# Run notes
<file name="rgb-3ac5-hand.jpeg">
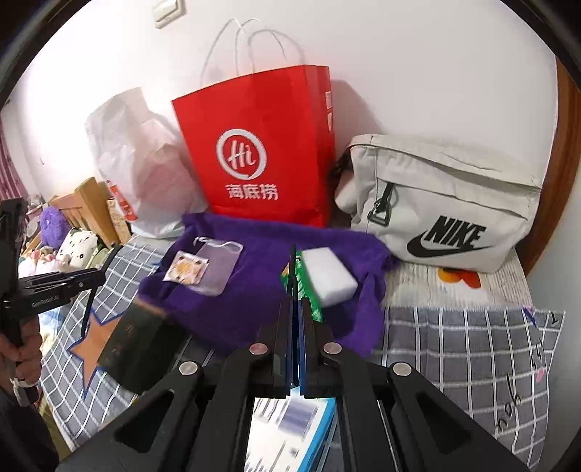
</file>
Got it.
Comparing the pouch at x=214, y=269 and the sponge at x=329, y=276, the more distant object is the pouch.
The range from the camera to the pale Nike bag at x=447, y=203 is 9.5 in.
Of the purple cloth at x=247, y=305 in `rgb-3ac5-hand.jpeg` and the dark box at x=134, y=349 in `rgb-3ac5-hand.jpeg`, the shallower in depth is the dark box.
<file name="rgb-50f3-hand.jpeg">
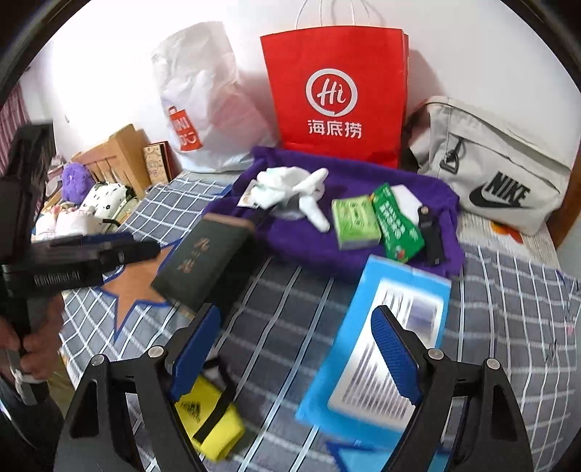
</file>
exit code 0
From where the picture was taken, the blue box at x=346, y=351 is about 6.0 in away.
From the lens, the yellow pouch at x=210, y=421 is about 5.6 in away.
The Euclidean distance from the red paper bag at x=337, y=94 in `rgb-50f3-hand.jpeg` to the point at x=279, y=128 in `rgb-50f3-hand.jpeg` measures 5.5 in.
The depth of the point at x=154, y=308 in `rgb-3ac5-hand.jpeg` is 9.5 in.
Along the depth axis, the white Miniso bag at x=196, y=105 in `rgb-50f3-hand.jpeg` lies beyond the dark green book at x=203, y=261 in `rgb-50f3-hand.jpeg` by 3.4 in.
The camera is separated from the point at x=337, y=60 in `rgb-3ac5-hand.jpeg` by 10.4 in.
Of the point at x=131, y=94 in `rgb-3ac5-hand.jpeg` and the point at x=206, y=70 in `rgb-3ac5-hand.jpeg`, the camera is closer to the point at x=131, y=94 in `rgb-3ac5-hand.jpeg`.
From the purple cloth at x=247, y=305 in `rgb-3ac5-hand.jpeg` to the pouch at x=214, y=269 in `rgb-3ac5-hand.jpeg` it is 3.7 in.
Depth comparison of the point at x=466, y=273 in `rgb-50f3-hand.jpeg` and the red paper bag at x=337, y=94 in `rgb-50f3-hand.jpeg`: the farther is the red paper bag at x=337, y=94 in `rgb-50f3-hand.jpeg`.
